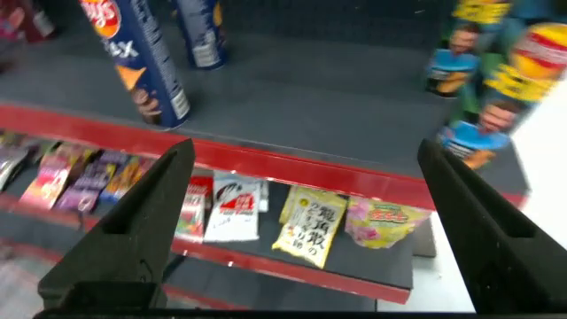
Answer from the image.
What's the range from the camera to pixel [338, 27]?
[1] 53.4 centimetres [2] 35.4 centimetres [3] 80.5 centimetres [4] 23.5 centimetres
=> [1]
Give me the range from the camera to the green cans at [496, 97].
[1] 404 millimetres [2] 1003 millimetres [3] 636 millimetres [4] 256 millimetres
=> [4]
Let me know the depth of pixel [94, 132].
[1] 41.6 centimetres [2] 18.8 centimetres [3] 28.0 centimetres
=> [1]
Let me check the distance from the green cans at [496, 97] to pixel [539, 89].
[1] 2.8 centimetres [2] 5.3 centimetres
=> [1]
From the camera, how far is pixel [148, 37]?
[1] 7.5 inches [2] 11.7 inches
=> [2]
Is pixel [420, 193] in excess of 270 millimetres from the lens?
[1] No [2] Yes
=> [2]
